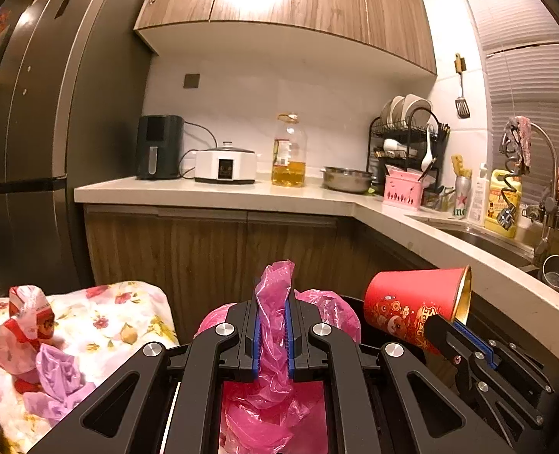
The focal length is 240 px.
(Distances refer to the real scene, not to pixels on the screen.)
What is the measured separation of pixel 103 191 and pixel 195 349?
0.787m

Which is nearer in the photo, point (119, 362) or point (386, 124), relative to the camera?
point (119, 362)

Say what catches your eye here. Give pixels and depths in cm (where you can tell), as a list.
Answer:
- pale countertop (214, 192): 66.9 cm
- white cooker (225, 167): 87.8 cm
- crumpled red-and-white wrapper (26, 324)
- black air fryer (160, 147): 88.2 cm
- floral cloth (122, 321): 29.6 cm
- lilac plastic scrap (58, 383)

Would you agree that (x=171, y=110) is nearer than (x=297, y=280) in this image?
No

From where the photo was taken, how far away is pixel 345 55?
934 millimetres

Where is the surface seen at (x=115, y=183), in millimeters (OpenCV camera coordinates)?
(-621, -164, 718)

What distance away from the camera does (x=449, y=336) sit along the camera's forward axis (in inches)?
3.94

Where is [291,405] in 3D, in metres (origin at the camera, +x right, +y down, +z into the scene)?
(0.006, 0.083, 0.086)

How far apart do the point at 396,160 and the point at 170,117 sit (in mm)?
1101

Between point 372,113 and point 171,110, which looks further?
point 372,113

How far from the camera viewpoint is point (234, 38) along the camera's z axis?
2.780ft

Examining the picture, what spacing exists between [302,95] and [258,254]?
3.023ft

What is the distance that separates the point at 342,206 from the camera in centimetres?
72.3

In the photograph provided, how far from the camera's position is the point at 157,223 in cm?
67.6

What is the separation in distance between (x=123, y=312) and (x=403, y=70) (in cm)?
149.7

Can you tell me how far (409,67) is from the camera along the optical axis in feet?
2.866

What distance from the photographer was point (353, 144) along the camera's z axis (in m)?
1.250

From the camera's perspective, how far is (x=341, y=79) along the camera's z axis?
1.130 m
